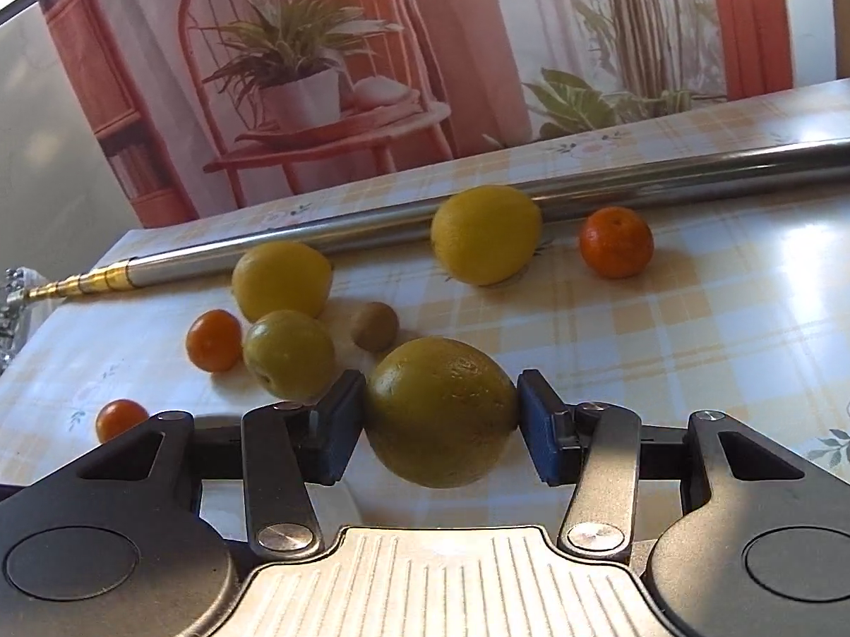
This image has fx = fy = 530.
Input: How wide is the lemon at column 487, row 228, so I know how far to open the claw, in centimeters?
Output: Around 6.2 centimeters across.
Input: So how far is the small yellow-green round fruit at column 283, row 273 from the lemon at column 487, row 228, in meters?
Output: Roughly 0.120 meters in a straight line.
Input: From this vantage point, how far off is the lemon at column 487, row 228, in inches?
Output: Somewhere near 10.8 inches.
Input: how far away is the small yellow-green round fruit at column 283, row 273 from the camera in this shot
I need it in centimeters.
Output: Looks like 29.7 centimeters.
